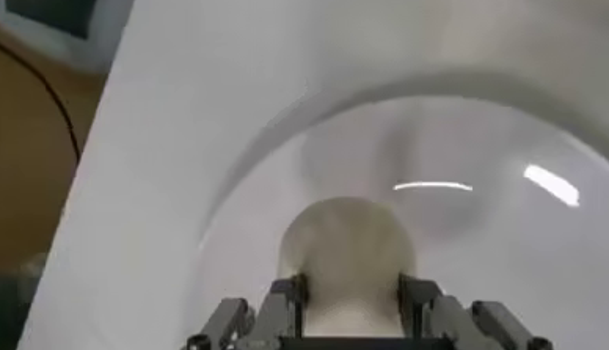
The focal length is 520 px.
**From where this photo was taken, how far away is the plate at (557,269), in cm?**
The plate at (557,269) has a depth from the camera of 31.2 cm.

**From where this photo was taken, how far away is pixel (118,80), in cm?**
Pixel (118,80) has a depth from the camera of 35.2 cm.

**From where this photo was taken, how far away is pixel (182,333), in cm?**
Pixel (182,333) has a depth from the camera of 32.0 cm.

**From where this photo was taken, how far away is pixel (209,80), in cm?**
Pixel (209,80) has a depth from the camera of 34.5 cm.

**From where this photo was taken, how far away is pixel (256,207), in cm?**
Pixel (256,207) has a depth from the camera of 31.8 cm.

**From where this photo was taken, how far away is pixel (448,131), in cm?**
Pixel (448,131) has a depth from the camera of 30.4 cm.

